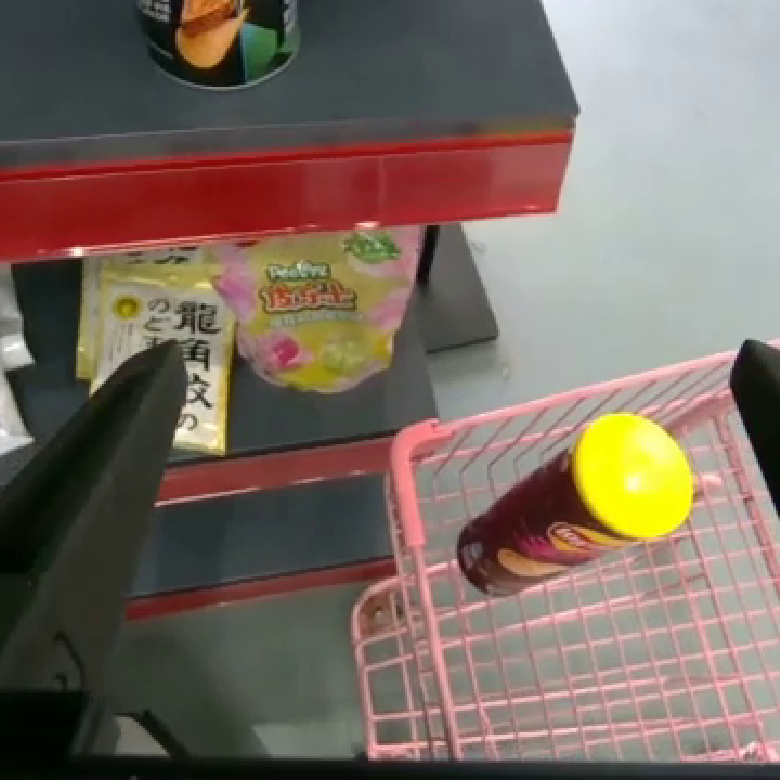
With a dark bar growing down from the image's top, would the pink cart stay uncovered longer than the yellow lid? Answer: yes
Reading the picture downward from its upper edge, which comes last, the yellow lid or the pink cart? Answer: the pink cart
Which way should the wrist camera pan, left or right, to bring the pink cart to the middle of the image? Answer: right
